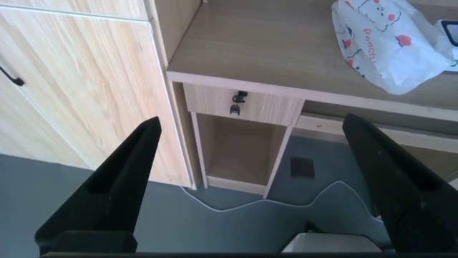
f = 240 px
- the locked drawer seen at (255, 107) tip-to-tip length: 0.29 meters
- direct distance the bag seen at (396, 49)–the locked drawer seen at (255, 107): 0.32 meters
- which nearer the locked drawer seen at (255, 107) or the bag: the bag
- the small lock seen at (234, 110) distance from viewpoint: 0.59 meters
